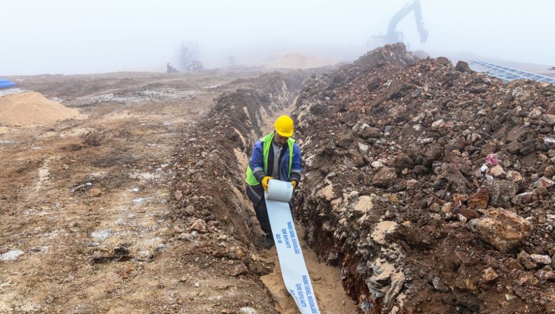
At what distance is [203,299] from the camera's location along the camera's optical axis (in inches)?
112

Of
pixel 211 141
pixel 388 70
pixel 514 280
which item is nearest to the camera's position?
pixel 514 280

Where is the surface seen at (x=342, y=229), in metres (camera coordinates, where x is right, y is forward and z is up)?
(0.84, 4.30, -0.94)

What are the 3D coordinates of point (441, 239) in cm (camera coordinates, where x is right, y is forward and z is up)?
(159, 320, -80)

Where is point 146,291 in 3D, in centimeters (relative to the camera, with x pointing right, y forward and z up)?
(-113, 283, -116)

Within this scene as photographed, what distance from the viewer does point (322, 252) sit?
471 cm

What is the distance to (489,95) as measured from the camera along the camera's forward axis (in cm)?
556

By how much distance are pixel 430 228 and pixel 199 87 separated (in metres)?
13.1

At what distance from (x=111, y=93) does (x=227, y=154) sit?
8701 millimetres

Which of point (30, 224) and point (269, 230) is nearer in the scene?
point (30, 224)

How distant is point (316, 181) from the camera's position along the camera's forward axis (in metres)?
5.51

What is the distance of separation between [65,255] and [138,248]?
2.14 ft

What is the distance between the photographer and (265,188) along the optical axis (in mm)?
4152

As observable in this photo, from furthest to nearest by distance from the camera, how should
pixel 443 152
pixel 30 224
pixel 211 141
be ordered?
1. pixel 211 141
2. pixel 443 152
3. pixel 30 224

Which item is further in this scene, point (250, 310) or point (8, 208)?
point (8, 208)

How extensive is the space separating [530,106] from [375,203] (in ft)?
8.70

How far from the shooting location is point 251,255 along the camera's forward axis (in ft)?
12.3

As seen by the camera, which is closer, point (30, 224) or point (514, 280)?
point (514, 280)

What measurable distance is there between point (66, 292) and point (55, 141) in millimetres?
4729

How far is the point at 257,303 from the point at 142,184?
276 centimetres

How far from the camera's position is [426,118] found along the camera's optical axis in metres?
5.54

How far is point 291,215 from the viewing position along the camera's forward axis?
14.0ft

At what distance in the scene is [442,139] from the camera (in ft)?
15.5
